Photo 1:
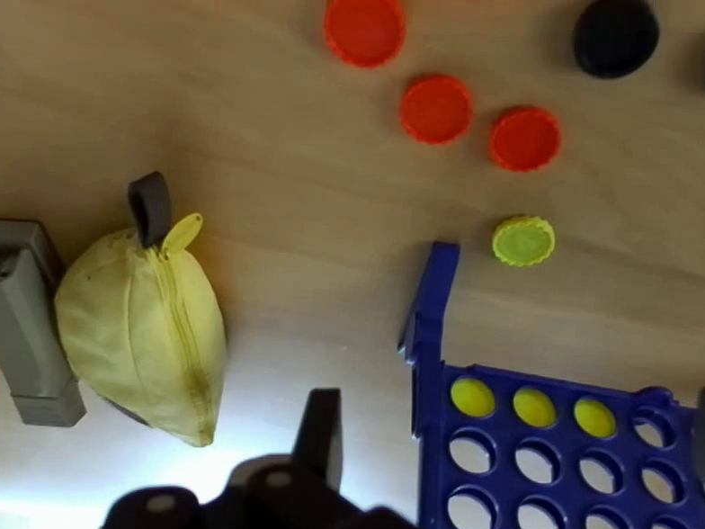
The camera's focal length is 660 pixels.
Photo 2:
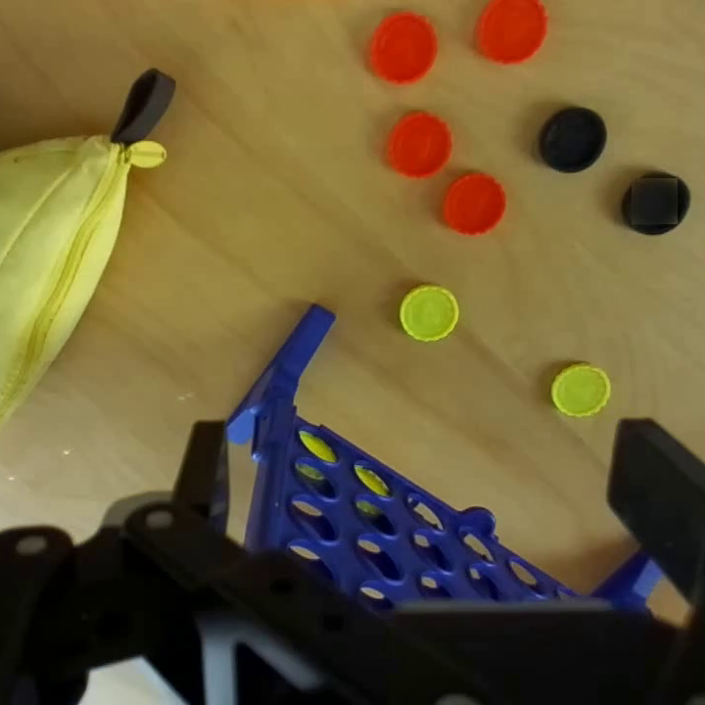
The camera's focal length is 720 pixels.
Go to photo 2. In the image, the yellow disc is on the right.
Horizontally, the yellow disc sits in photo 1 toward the right.
